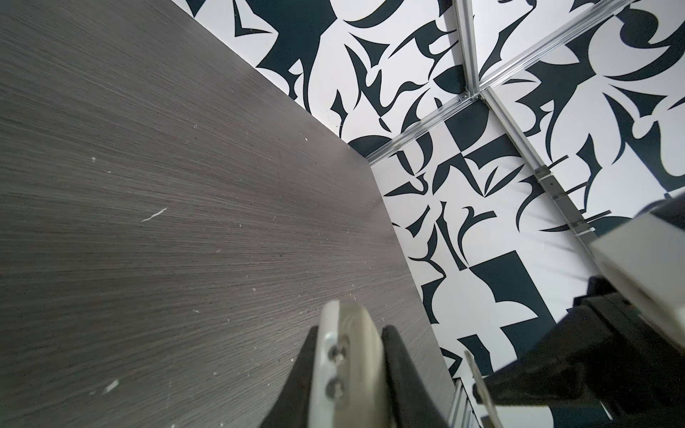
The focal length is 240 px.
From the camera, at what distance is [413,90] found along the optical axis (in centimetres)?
73.0

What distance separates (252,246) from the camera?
28.2 cm

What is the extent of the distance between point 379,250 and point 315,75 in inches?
16.93

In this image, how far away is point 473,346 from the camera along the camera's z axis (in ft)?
2.266

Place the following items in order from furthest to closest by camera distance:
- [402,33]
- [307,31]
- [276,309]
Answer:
[402,33] > [307,31] > [276,309]

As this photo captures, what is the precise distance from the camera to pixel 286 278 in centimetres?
30.6

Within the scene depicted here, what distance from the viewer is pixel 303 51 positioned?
0.515 meters

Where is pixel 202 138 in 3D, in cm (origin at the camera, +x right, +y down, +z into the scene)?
(-18.0, -7.5, 28.8)

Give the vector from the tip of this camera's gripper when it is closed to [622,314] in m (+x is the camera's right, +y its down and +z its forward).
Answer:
(0.144, 0.004, 0.032)

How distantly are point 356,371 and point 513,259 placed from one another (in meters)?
0.774

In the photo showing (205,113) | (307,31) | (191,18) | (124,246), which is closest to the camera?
(124,246)

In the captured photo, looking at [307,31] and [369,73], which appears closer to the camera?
[307,31]

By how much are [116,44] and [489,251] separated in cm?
85.2

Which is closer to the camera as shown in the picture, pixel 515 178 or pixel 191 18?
pixel 191 18

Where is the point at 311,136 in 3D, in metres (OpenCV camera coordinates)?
(-0.093, -0.150, 0.564)

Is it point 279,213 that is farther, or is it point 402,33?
point 402,33

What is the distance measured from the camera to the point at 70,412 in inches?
5.21

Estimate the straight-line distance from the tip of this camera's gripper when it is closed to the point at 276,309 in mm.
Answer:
207

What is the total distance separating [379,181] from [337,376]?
885 mm

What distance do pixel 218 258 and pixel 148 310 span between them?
0.069 meters

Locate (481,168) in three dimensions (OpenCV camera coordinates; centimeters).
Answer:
(41.3, -10.7, 76.2)

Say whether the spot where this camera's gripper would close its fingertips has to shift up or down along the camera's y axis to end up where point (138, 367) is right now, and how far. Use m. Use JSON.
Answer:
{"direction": "down", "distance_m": 0.052}

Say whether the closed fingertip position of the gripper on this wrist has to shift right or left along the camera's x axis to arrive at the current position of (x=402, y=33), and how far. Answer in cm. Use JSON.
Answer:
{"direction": "right", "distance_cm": 12.1}

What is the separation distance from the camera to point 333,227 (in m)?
0.465

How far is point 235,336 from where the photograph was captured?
0.730 ft

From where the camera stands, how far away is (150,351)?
0.169 m

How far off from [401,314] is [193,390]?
0.454 meters
